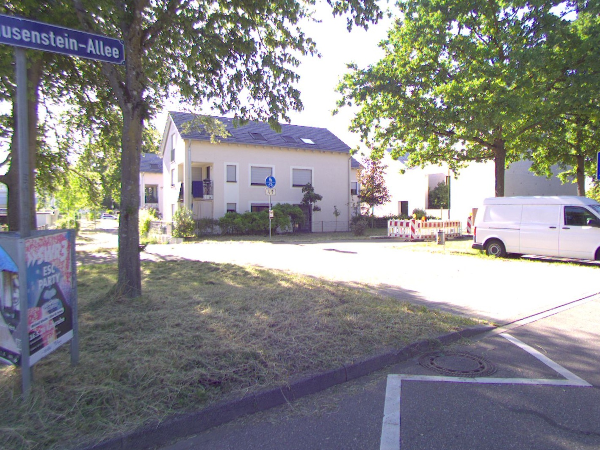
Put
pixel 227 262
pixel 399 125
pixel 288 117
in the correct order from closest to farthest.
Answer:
pixel 288 117 < pixel 227 262 < pixel 399 125

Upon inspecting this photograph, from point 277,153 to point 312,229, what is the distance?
271 inches

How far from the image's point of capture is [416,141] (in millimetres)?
19920

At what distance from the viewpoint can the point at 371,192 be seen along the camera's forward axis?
39.9 metres

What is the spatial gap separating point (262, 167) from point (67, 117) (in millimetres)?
16565

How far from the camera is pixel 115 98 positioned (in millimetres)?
5767

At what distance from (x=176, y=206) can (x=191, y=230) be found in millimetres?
5844

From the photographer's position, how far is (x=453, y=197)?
49.5 m

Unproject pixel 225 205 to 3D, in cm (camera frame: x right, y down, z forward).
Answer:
(-568, -144, 3235)

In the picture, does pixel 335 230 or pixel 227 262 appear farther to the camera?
pixel 335 230

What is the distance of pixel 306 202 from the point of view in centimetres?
3277

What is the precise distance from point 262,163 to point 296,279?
25.9 meters

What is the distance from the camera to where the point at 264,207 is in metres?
34.4

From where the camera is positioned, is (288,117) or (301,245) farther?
(301,245)

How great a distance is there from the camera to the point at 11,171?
14.0 meters

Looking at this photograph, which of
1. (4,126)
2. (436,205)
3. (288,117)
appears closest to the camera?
(288,117)

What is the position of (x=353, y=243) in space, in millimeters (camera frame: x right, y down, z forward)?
(2456, 795, 19374)

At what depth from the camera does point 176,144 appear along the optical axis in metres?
33.5

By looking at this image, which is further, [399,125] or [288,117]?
[399,125]

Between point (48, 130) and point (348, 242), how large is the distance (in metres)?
14.5

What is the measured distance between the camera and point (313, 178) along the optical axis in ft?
118

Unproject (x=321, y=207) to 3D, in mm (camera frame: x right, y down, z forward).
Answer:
(1712, -1393, 33847)

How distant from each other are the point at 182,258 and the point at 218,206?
1940 cm
